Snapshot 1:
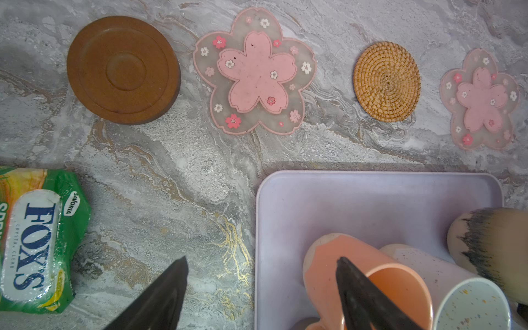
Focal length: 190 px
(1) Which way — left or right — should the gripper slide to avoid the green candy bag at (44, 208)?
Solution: right
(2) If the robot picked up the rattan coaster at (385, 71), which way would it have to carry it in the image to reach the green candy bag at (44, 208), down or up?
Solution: down
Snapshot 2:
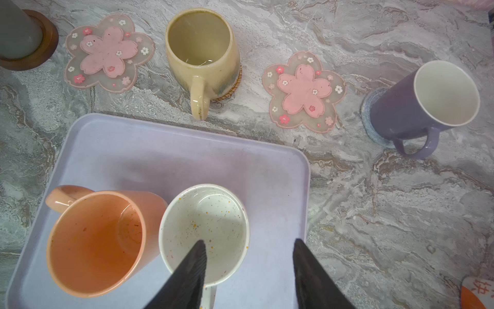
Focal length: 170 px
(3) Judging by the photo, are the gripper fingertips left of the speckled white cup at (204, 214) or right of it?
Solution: right
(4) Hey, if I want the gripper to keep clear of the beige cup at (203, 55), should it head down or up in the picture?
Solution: down
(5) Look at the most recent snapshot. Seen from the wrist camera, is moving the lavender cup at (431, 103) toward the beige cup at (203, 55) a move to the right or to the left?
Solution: left
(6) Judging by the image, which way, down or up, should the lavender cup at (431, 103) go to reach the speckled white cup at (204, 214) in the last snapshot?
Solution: down
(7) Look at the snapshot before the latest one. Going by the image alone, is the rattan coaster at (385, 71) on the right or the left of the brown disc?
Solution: right
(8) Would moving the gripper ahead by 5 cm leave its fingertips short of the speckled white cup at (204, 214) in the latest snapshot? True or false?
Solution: true
